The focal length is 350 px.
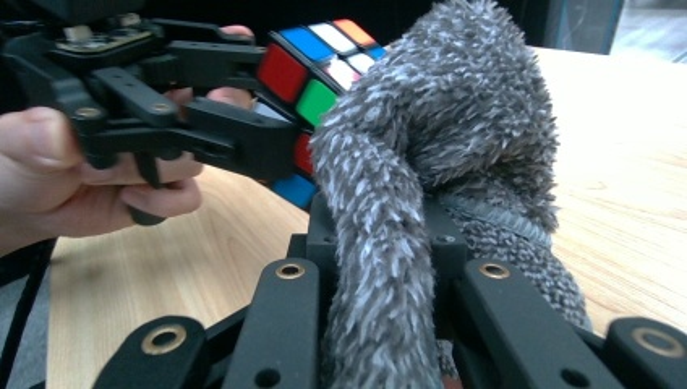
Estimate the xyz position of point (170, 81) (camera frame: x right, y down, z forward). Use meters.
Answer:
(-0.085, -0.057, 0.174)

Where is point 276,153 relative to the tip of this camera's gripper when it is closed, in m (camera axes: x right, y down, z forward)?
(-0.032, -0.023, 0.011)

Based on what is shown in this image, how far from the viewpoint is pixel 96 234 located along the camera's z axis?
0.708 ft

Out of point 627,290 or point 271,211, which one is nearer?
point 627,290

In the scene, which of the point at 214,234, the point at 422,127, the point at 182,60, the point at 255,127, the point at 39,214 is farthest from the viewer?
the point at 214,234

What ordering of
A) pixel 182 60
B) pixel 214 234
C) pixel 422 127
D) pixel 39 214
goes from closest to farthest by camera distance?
pixel 422 127 → pixel 182 60 → pixel 39 214 → pixel 214 234

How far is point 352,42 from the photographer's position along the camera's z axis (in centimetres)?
13.7

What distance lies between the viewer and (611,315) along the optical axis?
17.2cm

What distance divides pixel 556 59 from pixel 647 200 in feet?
0.923

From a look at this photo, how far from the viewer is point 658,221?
0.696 ft

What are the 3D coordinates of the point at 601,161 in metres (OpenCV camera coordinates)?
(0.198, -0.026, 0.266)

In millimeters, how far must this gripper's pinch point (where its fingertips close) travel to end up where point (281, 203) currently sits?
194

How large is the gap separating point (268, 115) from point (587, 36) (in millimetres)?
2082

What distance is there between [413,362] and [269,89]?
0.101 m

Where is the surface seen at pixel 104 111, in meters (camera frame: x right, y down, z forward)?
(-0.079, -0.028, 0.116)

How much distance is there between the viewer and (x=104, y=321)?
0.227 m

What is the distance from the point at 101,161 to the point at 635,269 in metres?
0.258

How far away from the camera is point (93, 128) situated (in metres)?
0.113

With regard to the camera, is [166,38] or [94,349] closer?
[166,38]

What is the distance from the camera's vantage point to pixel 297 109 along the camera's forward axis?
4.75 inches

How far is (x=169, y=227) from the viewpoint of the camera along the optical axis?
29.7 cm

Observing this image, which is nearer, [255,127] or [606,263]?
[255,127]

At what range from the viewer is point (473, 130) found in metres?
0.072

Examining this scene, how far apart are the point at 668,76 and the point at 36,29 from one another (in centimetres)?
50.3

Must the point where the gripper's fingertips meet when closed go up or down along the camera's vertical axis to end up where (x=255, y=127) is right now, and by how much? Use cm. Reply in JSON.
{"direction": "up", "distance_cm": 3.1}

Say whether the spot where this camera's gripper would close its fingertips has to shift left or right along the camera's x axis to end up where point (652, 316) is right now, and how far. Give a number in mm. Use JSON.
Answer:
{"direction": "right", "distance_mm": 141}

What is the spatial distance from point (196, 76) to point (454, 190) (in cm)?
15.1
